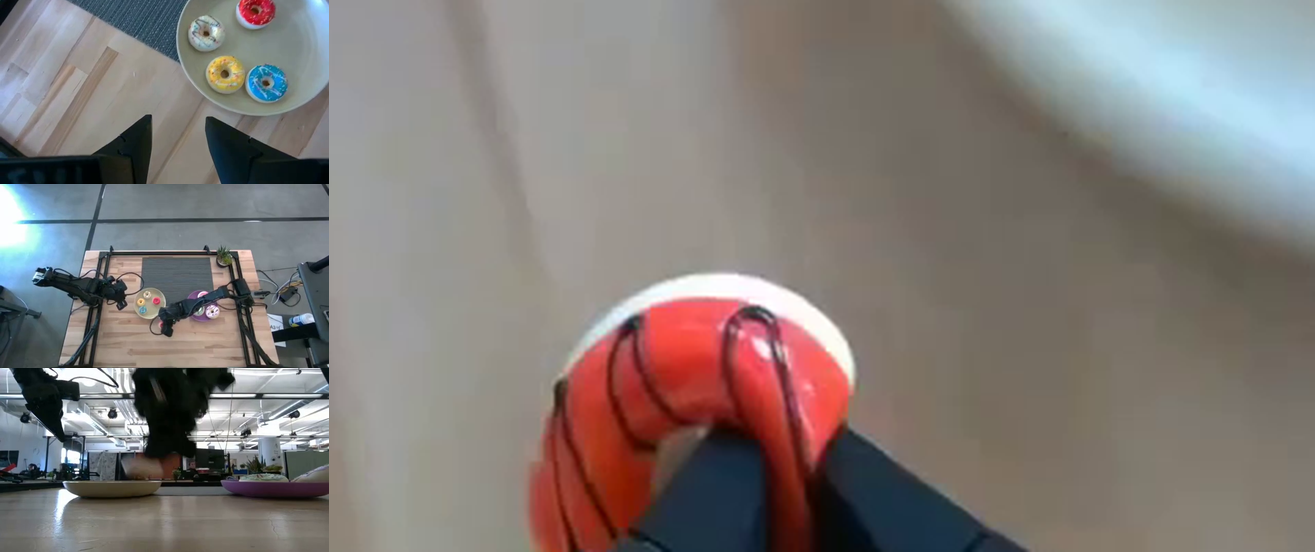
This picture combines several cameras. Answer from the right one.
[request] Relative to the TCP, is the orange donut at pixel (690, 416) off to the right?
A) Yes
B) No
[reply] B
